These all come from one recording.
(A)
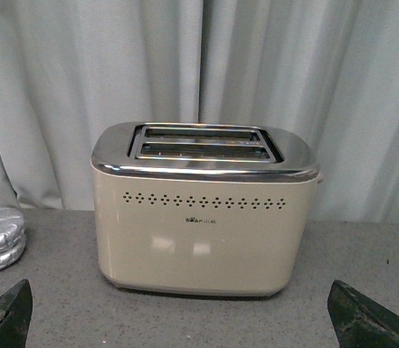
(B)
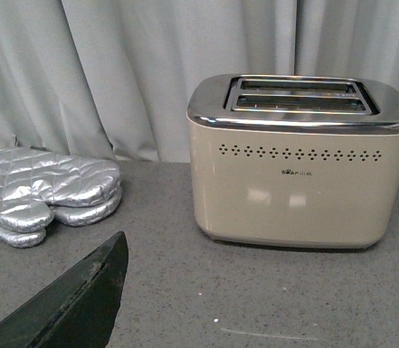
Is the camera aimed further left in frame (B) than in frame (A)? Yes
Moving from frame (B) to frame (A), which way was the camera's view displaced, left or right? Right
